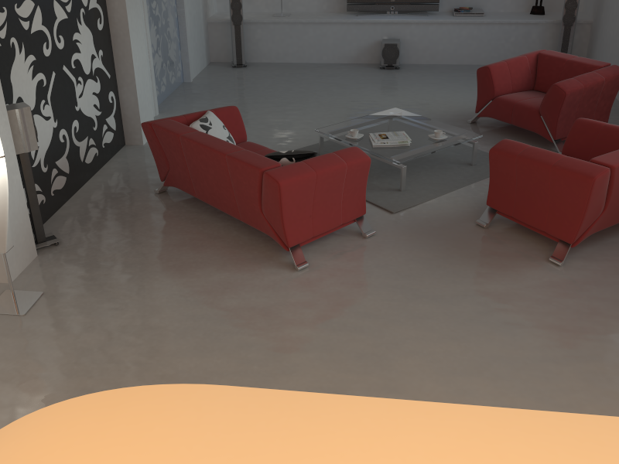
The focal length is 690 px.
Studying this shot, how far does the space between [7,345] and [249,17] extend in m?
7.33

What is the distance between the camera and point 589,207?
15.5 feet

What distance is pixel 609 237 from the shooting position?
528cm

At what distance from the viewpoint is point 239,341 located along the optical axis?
415 centimetres

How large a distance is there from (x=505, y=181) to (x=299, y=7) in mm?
6359

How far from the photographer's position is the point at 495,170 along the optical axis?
17.3 feet

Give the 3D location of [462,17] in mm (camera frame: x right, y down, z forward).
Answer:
(2206, -3103, 9920)

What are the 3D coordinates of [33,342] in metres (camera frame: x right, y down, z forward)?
(-1.68, 0.67, 4.15)

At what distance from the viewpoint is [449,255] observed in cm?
506

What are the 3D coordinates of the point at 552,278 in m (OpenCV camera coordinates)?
(1.66, 0.32, 4.76)

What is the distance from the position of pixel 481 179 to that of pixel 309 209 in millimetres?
2110

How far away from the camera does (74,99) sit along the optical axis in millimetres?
6016

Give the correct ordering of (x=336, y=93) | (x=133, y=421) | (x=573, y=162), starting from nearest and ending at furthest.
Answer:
(x=133, y=421) < (x=573, y=162) < (x=336, y=93)

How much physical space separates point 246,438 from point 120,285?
12.7 feet

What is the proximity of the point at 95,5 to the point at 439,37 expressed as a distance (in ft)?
17.6

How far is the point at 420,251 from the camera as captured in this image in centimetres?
511

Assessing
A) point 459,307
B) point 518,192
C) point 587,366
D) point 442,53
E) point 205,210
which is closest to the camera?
point 587,366

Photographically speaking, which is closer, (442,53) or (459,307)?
(459,307)

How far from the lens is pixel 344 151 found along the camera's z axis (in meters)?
5.06

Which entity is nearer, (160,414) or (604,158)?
(160,414)

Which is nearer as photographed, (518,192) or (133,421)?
(133,421)

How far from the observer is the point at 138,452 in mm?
1026

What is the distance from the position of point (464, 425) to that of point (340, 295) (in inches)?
139
